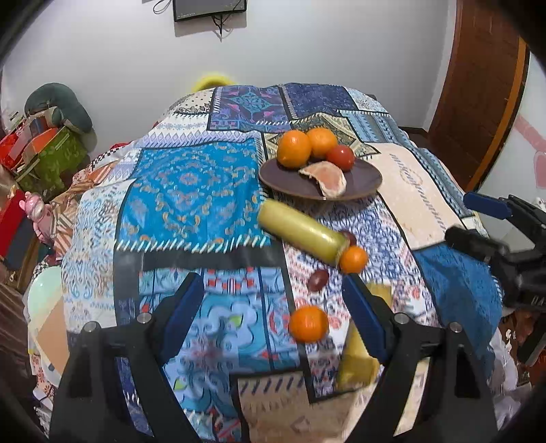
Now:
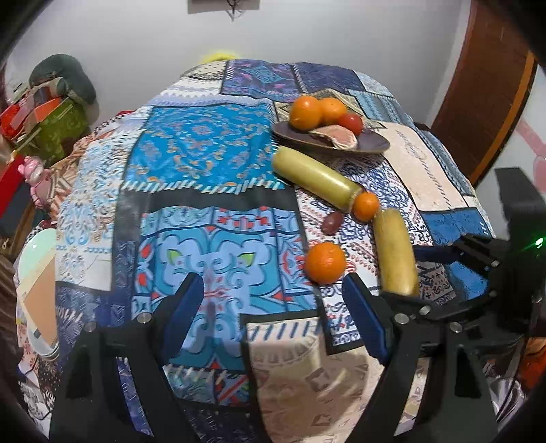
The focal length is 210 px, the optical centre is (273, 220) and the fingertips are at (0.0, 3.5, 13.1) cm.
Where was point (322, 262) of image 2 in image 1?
[305, 326]
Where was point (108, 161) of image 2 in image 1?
[101, 219]
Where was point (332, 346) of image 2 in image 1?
[314, 397]
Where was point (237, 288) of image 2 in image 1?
[227, 350]
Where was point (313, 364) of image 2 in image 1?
[296, 412]
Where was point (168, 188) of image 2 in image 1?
[160, 248]
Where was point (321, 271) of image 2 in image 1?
[305, 333]
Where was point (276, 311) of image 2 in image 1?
[263, 369]
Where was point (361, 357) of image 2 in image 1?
[342, 405]
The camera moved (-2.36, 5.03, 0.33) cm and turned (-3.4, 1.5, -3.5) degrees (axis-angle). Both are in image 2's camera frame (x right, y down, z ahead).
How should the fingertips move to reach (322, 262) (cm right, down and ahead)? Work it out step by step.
Same point in image 1: (305, 326)
Lens distortion: too large to triangulate
Depth ~ 16.7 cm
Right of the camera ~ 4.0 cm
Down from the camera ~ 3.5 cm
Offset = (right, down, depth) - fingertips = (4.0, 3.5, 16.7) - (0.0, 3.5, 13.1) = (4.0, 0.0, 3.6) cm
Between the fingers? no
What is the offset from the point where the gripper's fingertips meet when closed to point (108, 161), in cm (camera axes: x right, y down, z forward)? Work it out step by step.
Same point in image 1: (101, 219)
Lens distortion: too large to triangulate
Depth ~ 21.1 cm
Right of the camera ~ -22.3 cm
Down from the camera ~ -8.0 cm
Offset = (right, down, depth) - fingertips = (-22.3, -8.0, 21.1) - (0.0, 3.5, 13.1) = (-22.3, -11.5, 8.0) cm
Between the fingers? no
